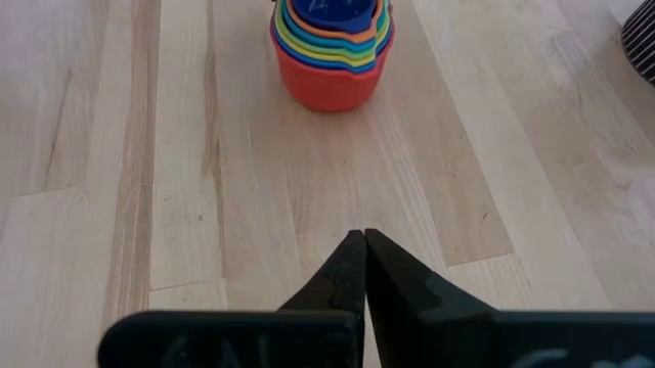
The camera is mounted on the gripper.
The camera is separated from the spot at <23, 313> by 194 mm.
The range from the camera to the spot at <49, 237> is 212 mm.
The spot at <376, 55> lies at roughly 221 mm from the camera.
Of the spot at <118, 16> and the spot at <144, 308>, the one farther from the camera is the spot at <118, 16>.
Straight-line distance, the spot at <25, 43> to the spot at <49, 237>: 186 mm.
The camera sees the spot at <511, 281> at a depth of 208 mm.
